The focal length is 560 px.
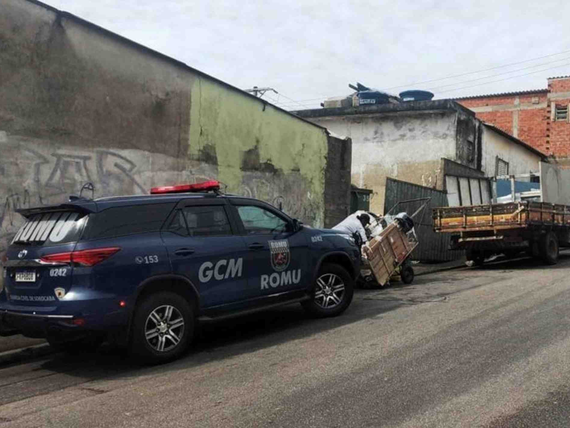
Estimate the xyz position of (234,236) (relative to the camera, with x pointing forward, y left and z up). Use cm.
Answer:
(691, 62, -28)

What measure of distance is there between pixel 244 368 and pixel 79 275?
189cm

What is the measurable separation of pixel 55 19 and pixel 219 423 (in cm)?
702

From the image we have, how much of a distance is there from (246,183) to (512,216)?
6.66 m

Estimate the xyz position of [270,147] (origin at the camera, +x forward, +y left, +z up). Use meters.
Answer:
(13.33, 0.34, 1.57)

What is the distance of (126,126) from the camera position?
31.9 feet

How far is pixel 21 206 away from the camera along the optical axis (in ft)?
26.4

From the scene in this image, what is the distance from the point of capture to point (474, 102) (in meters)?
41.3

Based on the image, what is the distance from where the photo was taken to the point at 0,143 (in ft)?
25.7

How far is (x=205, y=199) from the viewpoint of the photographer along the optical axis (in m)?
6.88

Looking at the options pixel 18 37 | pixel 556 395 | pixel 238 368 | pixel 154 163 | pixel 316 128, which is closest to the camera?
pixel 556 395

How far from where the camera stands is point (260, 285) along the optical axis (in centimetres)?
703

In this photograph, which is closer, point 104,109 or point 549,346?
point 549,346

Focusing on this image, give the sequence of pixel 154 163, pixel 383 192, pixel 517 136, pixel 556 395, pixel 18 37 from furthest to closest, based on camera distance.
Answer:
1. pixel 517 136
2. pixel 383 192
3. pixel 154 163
4. pixel 18 37
5. pixel 556 395

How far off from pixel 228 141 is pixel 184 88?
1.57 meters

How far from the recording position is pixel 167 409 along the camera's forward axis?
458 cm

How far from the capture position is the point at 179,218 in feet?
21.3

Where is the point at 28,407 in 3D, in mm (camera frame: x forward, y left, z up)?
(4825, 2209, -1661)

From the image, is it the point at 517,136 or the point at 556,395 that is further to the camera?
the point at 517,136

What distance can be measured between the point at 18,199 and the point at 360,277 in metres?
6.37

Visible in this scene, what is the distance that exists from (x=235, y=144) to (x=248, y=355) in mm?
6751

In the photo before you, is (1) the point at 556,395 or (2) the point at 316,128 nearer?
(1) the point at 556,395

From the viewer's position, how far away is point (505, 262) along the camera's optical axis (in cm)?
1698
